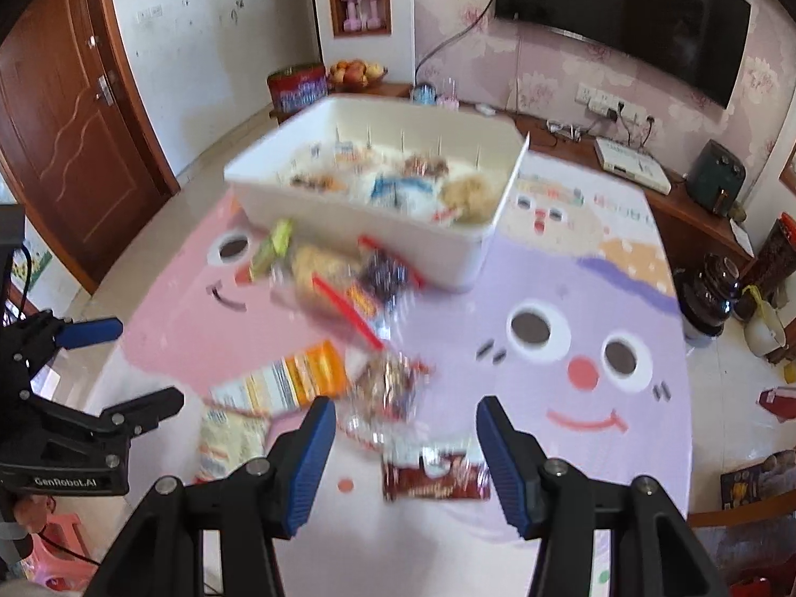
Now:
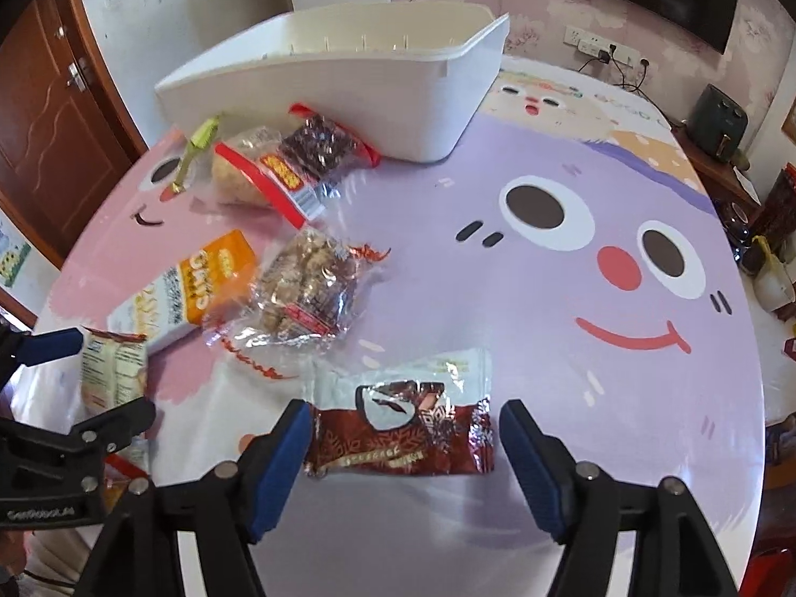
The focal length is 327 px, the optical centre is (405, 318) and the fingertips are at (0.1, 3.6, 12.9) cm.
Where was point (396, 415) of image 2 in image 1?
[440, 469]
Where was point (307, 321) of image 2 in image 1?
[389, 414]
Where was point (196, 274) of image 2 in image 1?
[302, 373]
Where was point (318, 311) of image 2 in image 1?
[396, 409]
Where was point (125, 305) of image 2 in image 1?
[234, 383]
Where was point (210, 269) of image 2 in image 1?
[315, 372]
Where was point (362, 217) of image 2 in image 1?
[414, 335]
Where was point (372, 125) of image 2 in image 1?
[422, 263]
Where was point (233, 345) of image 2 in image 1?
[344, 427]
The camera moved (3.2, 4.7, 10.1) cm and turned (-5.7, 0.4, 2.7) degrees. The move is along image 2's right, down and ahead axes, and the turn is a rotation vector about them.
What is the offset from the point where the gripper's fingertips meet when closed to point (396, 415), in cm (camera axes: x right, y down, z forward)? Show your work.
Same point in image 1: (440, 469)
Lens distortion: too large to triangulate
Depth by eye ≈ 12.1 cm
Right of the camera = (x - centre x) · depth / focal length = (396 - 405) · 12.1 / 327 = -0.3 cm
Down from the camera = (y - centre y) · depth / focal length = (415 - 318) · 12.1 / 327 = 3.6 cm
Offset = (right, down, depth) - fingertips = (-0.3, 3.6, 12.1) - (0.1, 3.6, 12.9) = (-0.4, 0.0, -0.8) cm
Between the fingers? yes
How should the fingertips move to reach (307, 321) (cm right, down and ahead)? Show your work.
Same point in image 1: (389, 414)
Lens distortion: small
Without the rotation = (389, 414) rotated by (5.7, -0.4, -2.7) degrees = (391, 380)
Parallax in x = 391 - 307 = 84 px
Pixels from centre = 391 - 405 = -14 px
Depth = (focal length · move right - pixels from centre · move ahead) / parallax = (327 · 3.2 - (-14) · 10.1) / 84 = (1046.4 - (-141.4)) / 84 = 1187.8 / 84 = 14.1 cm
Right of the camera ≈ -4.4 cm
Down from the camera ≈ 0.2 cm
Offset = (right, down, depth) - fingertips = (-4.4, 0.2, 14.1) - (0.1, 3.6, 12.9) = (-4.5, -3.4, 1.2) cm
Between the fingers? no
